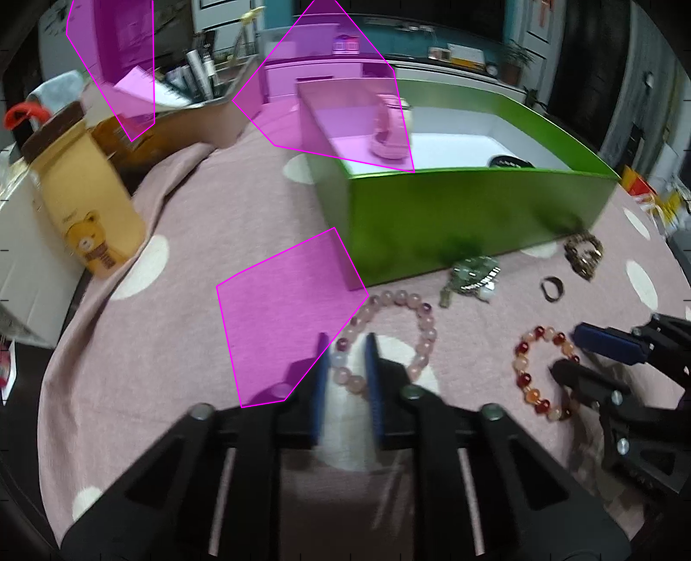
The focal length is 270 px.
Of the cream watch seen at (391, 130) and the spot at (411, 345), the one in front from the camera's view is the spot at (411, 345).
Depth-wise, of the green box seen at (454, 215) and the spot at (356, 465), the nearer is the spot at (356, 465).
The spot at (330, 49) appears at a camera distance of 122.6 cm.
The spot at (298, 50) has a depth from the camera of 118.9 cm.
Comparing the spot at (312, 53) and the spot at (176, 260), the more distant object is the spot at (312, 53).
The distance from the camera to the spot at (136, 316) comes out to 13.5 cm.
